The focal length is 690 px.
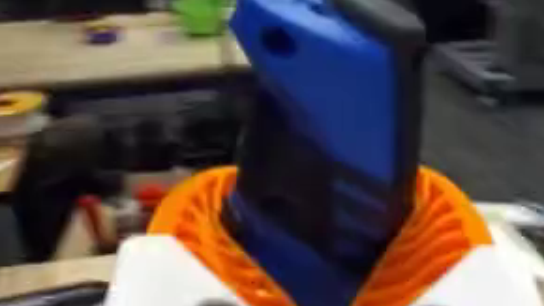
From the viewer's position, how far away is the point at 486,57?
4163mm

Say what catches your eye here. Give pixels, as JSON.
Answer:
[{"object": "screwdriver", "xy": [325, 128]}]

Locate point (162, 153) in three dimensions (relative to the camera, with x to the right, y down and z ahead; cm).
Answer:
(-47.0, -0.2, 298.4)

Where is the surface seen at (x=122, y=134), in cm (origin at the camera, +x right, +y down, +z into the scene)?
(-67.8, -8.8, 317.2)

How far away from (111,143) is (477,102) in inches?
79.44

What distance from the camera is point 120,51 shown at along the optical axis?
250.4 cm

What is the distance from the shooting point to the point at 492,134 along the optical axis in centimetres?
337.7

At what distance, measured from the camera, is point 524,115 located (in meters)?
3.604

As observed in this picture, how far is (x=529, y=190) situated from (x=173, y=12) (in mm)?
1730

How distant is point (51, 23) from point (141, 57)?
73.3cm

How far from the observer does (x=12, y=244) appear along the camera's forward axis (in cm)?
150.5

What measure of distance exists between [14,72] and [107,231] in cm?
126.4

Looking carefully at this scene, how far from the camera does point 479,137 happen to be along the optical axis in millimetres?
3333

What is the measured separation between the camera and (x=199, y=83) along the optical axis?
231.0 centimetres

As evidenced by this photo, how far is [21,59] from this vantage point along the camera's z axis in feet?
8.080
